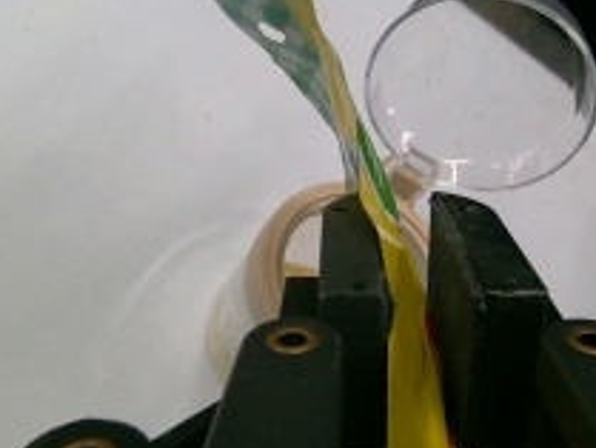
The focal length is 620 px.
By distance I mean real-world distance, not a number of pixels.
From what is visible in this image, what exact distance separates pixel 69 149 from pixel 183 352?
115 millimetres

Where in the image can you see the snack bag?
[409, 366]

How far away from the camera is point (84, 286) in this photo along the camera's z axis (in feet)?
0.944

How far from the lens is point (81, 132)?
31.8 cm

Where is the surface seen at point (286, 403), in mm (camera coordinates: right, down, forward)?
(-1, 19, 64)

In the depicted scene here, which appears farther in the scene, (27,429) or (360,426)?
(27,429)

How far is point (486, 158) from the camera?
22.7cm

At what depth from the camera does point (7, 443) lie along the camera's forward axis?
253mm

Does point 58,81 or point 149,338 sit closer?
point 149,338

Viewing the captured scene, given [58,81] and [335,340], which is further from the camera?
[58,81]

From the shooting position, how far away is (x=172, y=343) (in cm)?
29.0

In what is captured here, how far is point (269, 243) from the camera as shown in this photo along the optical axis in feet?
0.730

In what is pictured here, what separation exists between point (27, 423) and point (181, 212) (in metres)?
0.118

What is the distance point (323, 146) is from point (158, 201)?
0.102 metres

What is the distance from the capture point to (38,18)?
337mm

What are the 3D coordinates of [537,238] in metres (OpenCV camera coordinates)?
(0.154, 0.009, 0.386)

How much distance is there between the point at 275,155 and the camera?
349mm

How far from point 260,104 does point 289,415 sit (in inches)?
12.27
